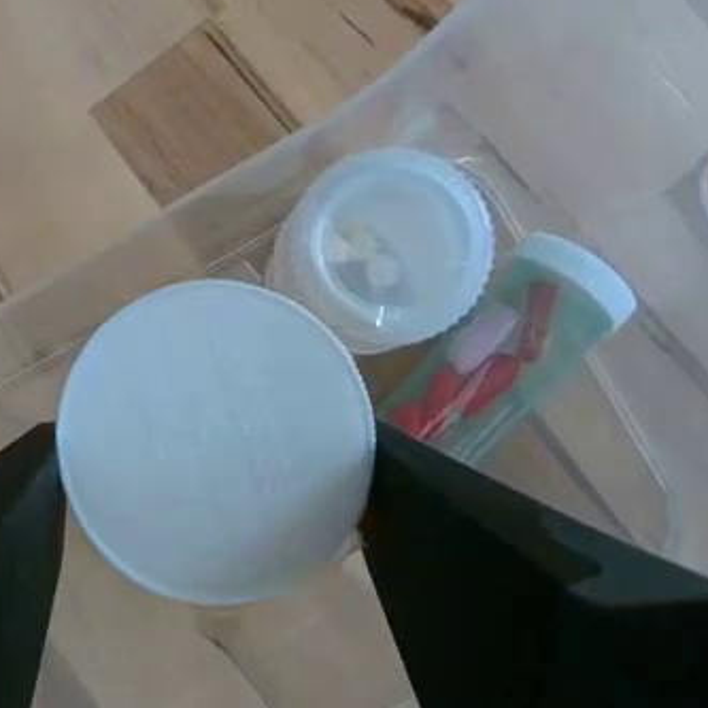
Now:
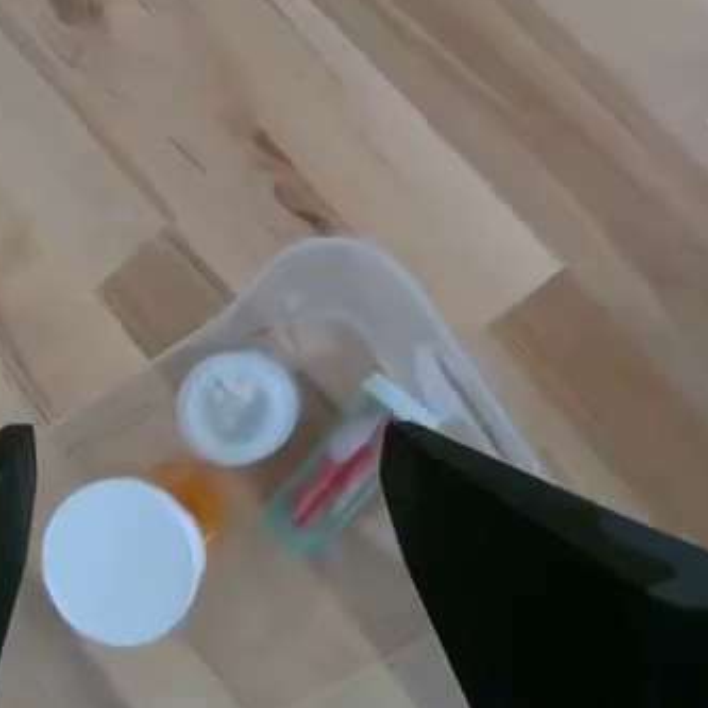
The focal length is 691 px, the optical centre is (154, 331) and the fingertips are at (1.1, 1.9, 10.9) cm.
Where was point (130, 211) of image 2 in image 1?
out of view
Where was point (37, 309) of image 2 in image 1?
out of view
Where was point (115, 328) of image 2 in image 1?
[120, 171]
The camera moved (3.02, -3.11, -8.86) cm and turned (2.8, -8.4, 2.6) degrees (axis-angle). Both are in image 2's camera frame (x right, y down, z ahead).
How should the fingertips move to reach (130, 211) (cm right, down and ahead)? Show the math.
Same point in image 1: out of view, so can't triangulate
Depth ≈ 26.5 cm
Right of the camera = (x − centre x) × depth ÷ focal length = (130 − 154) × 26.5 ÷ 691 = -0.9 cm
Down from the camera = (y − centre y) × depth ÷ focal length = (211 − 331) × 26.5 ÷ 691 = -4.6 cm
From the fingertips = (right, down, depth) − fingertips = (-0.9, -4.6, 26.5) − (1.1, 1.9, 10.9) = (-2.0, -6.5, 15.6) cm
Between the fingers? no
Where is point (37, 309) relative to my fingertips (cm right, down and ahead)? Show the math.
Same point in image 1: out of view, so can't triangulate
Depth ≈ 27.2 cm
Right of the camera = (x − centre x) × depth ÷ focal length = (37 − 154) × 27.2 ÷ 691 = -4.6 cm
Down from the camera = (y − centre y) × depth ÷ focal length = (309 − 331) × 27.2 ÷ 691 = -0.9 cm
From the fingertips = (right, down, depth) − fingertips = (-4.6, -0.9, 27.2) − (1.1, 1.9, 10.9) = (-5.7, -2.8, 16.3) cm
Between the fingers? no
